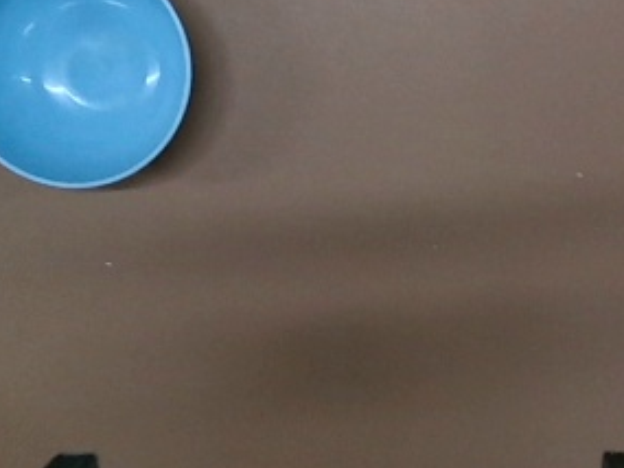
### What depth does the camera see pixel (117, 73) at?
519 mm

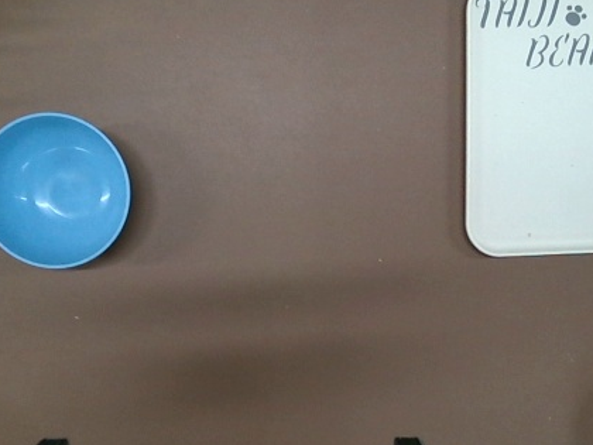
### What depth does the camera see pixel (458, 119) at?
533 mm

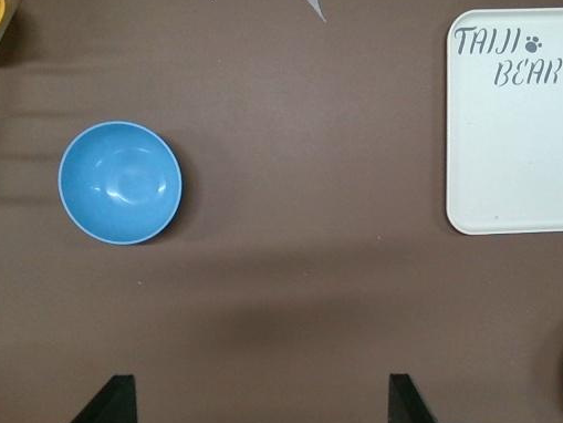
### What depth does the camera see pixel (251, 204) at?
523 mm

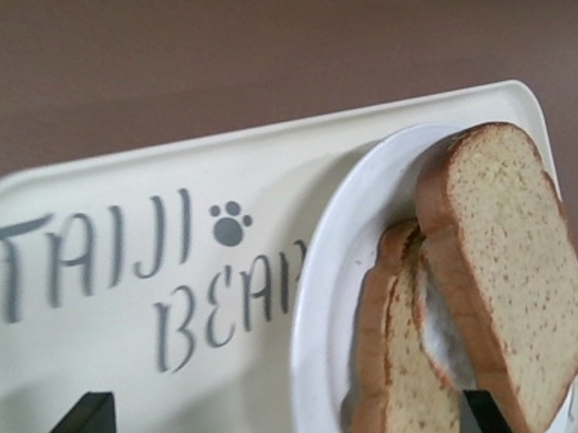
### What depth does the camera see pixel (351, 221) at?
265 mm

